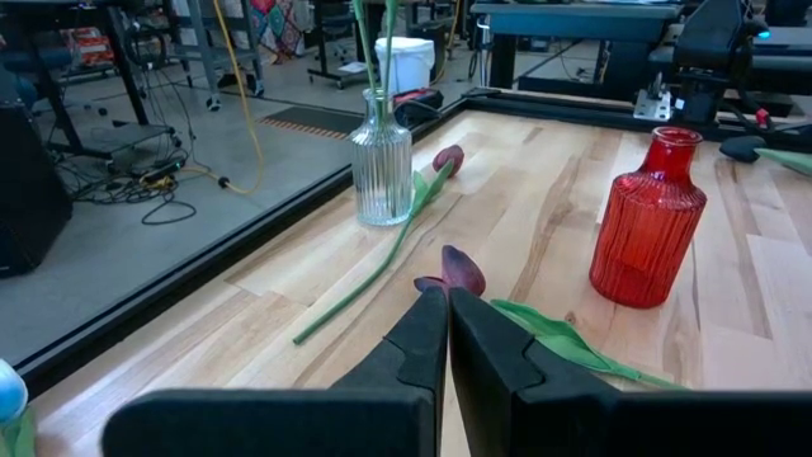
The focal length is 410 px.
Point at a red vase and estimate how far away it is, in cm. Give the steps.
Location: (655, 205)
Opposite edges: (615, 301), (684, 129)
Apparent size = sqrt((684 - 615)**2 + (301 - 129)**2) = 185 px
Real size ~ 13.2 cm
Depth = focal length * real size / apparent size = 410 * 13.2 / 185 = 29.3 cm
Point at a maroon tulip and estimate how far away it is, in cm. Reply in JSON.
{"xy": [463, 274], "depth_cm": 29.9}
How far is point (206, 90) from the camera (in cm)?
429.5
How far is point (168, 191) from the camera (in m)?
2.488
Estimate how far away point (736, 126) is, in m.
0.602
